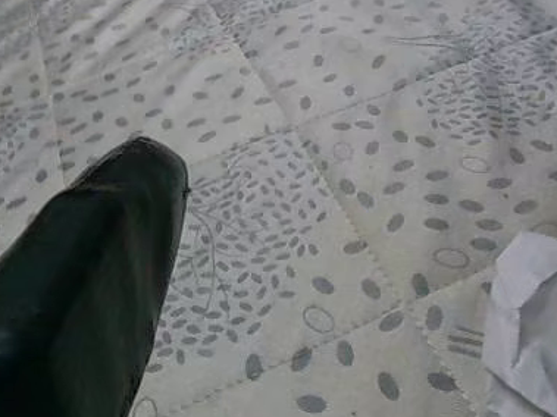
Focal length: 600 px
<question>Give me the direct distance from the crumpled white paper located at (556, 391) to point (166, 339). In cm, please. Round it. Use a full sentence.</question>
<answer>The distance separating the crumpled white paper located at (556, 391) and point (166, 339) is roughly 12cm.</answer>
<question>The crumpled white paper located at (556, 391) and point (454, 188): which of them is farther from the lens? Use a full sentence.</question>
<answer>In terms of distance to the camera, between the crumpled white paper located at (556, 391) and point (454, 188) the larger belongs to point (454, 188).</answer>
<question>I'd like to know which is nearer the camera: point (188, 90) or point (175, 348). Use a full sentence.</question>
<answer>Between point (175, 348) and point (188, 90), the nearer to the camera turns out to be point (175, 348).</answer>
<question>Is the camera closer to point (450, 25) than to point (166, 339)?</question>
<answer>no</answer>
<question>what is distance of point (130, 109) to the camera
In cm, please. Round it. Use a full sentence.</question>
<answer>Seen from the camera, point (130, 109) lies at a depth of 30cm.</answer>
